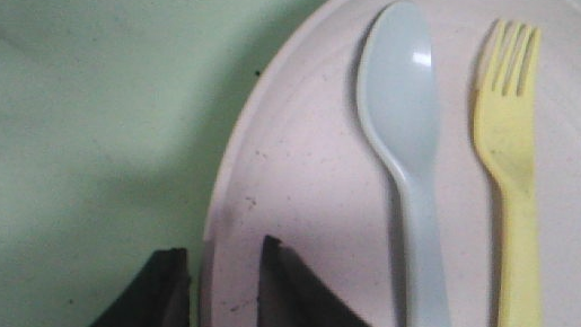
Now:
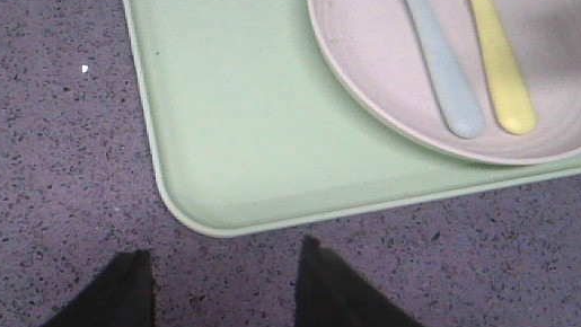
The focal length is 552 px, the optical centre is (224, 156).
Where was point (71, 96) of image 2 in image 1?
out of view
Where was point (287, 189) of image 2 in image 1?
out of view
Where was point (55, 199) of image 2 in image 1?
out of view
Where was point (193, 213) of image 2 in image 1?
out of view
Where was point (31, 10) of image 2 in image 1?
out of view
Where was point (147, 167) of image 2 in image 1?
out of view
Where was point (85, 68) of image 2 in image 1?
out of view
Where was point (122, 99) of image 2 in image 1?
out of view
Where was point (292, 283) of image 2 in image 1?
out of view
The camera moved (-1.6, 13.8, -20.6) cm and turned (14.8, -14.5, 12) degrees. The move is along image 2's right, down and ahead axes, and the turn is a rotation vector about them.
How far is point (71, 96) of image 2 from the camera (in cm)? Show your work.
Same point in image 1: out of view, so can't triangulate
Estimated depth ≈ 30.5 cm
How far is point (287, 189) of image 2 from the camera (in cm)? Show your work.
Same point in image 1: out of view, so can't triangulate
Estimated depth ≈ 29.3 cm
